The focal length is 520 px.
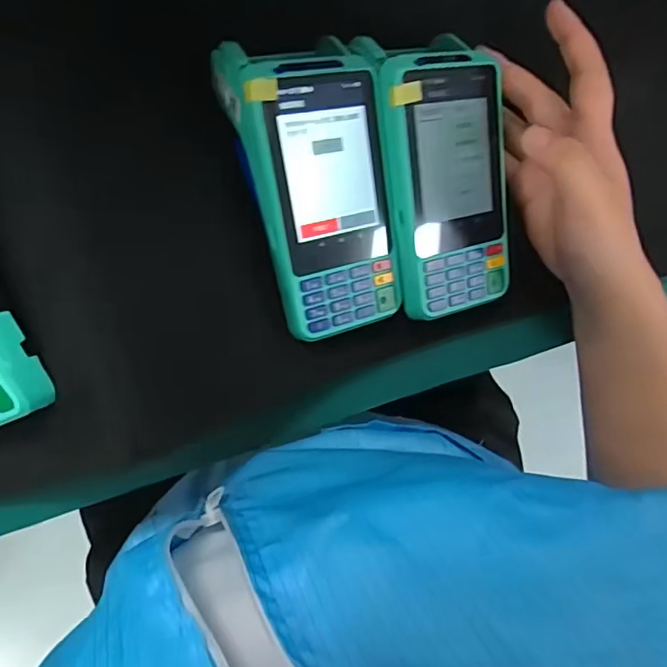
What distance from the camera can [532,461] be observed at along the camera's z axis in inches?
21.05

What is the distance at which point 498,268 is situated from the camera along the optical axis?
33.3 cm

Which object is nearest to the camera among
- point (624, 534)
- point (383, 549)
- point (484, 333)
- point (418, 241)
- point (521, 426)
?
point (624, 534)

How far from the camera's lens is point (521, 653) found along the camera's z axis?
16.7 centimetres

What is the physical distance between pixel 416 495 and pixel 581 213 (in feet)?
0.574

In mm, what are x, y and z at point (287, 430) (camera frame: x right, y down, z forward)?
(-31, 66, 348)

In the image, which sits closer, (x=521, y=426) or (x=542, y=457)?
(x=542, y=457)

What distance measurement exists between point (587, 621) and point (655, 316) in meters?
0.205

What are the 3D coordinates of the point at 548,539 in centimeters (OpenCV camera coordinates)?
(7.8, 7.5, 18.7)

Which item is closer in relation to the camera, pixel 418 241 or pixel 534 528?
pixel 534 528

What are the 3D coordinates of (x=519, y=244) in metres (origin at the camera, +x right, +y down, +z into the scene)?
(0.124, -0.059, 0.343)

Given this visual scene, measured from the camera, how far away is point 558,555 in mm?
183

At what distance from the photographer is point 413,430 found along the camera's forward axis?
0.356 m

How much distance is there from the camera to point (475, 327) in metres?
0.356

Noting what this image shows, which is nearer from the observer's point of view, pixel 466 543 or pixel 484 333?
pixel 466 543

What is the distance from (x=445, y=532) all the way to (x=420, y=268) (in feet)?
0.516

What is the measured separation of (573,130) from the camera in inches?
11.22

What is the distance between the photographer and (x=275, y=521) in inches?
9.13

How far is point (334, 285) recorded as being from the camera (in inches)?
11.77

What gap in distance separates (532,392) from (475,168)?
0.330 meters

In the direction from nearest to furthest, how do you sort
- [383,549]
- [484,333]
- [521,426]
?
[383,549] → [484,333] → [521,426]

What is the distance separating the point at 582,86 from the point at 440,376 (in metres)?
0.192

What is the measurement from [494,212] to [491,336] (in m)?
0.086
